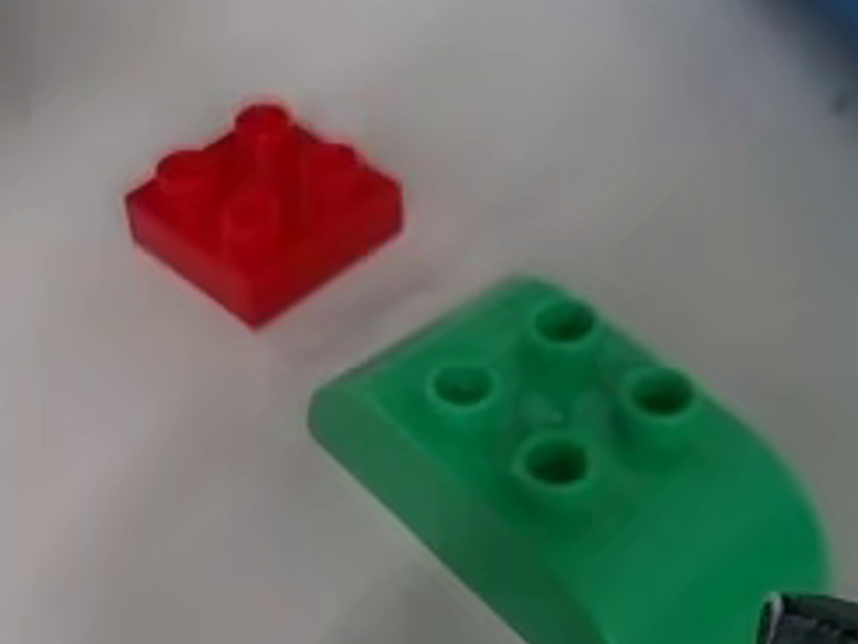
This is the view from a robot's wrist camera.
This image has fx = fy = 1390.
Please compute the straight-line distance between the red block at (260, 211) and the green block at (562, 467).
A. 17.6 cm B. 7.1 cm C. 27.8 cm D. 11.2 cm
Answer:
B.
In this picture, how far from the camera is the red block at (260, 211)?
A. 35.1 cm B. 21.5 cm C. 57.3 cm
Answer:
B.
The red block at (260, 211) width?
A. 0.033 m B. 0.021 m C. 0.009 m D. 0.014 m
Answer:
A.
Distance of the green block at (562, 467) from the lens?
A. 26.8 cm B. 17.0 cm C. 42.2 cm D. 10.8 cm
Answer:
B.
